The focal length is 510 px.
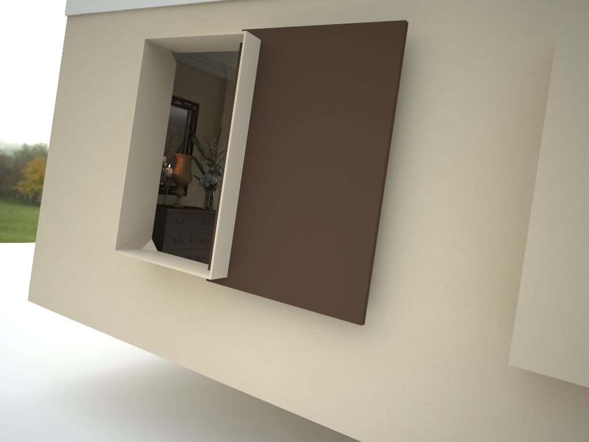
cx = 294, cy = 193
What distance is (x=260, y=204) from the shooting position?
2.80m

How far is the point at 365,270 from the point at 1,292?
20.2 ft

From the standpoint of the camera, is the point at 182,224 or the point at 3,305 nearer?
the point at 182,224

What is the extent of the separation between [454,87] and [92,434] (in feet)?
10.9

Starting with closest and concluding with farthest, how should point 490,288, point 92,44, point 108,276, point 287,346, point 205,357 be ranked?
1. point 490,288
2. point 287,346
3. point 205,357
4. point 108,276
5. point 92,44

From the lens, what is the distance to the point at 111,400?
4152mm

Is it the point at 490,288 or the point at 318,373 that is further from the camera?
the point at 318,373

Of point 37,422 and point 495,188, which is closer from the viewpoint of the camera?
point 495,188

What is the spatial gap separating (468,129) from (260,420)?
3017 mm

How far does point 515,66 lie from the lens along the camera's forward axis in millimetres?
2276

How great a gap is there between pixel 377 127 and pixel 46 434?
3.07 m

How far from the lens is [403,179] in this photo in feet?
8.24

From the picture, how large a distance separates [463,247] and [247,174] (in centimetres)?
122

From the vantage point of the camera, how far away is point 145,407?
411cm

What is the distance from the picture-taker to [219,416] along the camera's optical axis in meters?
4.13

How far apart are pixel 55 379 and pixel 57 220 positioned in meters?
1.47

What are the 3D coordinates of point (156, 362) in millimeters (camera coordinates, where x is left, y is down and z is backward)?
(1384, 1691, -5094)

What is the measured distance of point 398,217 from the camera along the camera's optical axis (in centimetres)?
251

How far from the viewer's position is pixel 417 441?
7.84 ft

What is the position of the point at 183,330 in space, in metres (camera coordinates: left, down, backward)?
(0.70, 0.86, -3.20)

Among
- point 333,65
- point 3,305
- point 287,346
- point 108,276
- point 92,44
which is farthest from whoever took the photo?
point 3,305

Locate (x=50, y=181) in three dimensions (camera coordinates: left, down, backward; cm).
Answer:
(194, -10, -405)

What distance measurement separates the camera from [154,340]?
333 centimetres
